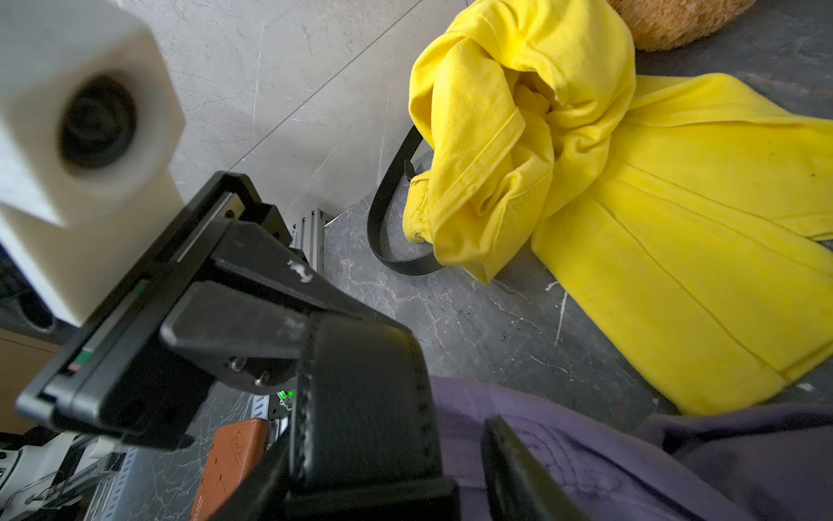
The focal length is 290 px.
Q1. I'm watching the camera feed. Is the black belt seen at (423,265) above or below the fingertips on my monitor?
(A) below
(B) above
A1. (B) above

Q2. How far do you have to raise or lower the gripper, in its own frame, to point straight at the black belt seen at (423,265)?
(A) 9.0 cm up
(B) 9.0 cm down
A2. (B) 9.0 cm down

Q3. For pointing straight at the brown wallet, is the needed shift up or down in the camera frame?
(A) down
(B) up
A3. (A) down

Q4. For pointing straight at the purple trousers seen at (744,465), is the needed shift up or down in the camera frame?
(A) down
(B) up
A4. (A) down

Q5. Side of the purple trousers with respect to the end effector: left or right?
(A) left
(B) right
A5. (B) right

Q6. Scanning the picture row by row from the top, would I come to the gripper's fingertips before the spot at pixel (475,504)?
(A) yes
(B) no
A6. (A) yes

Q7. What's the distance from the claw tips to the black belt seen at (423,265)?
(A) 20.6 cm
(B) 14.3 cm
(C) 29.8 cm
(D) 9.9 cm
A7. (C) 29.8 cm

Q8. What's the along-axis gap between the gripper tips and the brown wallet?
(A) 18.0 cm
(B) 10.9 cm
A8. (A) 18.0 cm

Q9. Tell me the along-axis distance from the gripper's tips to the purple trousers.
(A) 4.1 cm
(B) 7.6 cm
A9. (A) 4.1 cm

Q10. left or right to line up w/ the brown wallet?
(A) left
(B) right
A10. (A) left

